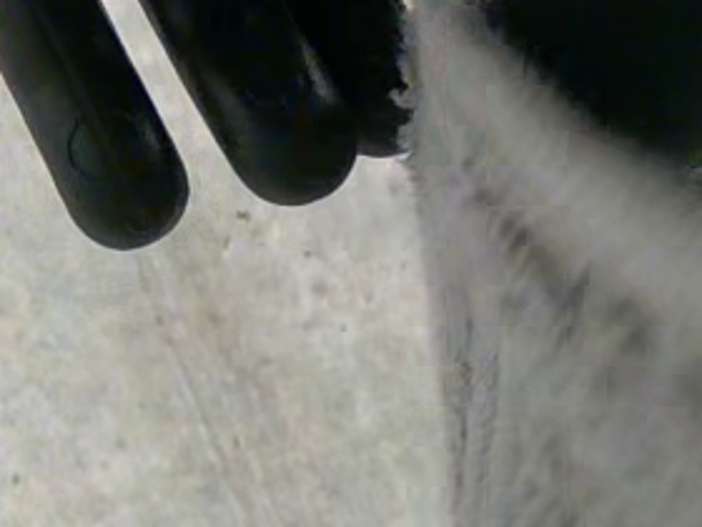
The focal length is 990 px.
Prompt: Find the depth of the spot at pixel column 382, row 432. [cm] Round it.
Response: 75 cm

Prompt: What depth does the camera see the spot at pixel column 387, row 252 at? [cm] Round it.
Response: 78 cm

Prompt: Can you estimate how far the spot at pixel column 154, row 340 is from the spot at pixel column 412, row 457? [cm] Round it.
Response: 21 cm

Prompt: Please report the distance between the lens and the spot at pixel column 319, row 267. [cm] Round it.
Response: 76 cm

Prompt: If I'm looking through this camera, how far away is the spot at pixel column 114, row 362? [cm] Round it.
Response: 69 cm

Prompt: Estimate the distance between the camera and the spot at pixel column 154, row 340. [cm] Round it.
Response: 70 cm

